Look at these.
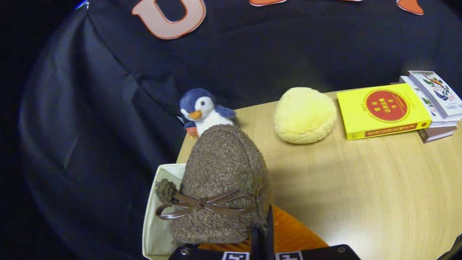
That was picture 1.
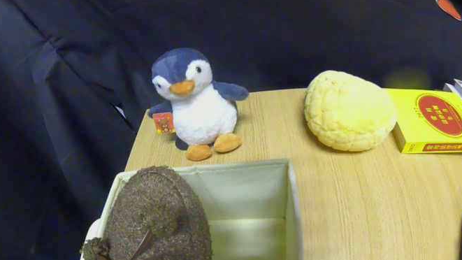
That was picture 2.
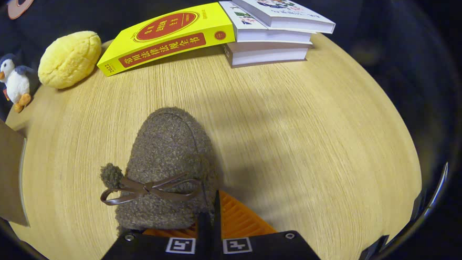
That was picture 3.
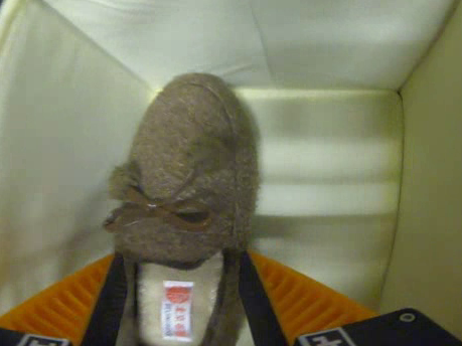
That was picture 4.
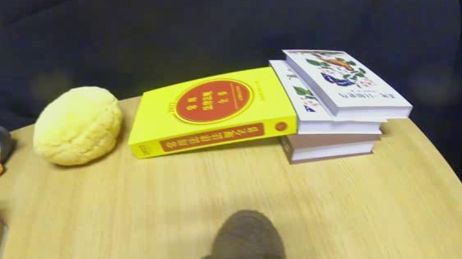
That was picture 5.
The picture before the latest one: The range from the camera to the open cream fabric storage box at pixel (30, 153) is 122 millimeters.
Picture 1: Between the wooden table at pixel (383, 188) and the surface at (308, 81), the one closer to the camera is the wooden table at pixel (383, 188).
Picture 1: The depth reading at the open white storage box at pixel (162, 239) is 271 millimeters.
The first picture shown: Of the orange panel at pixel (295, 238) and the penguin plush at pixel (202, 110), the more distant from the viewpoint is the penguin plush.
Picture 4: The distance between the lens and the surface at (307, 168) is 218 millimeters.
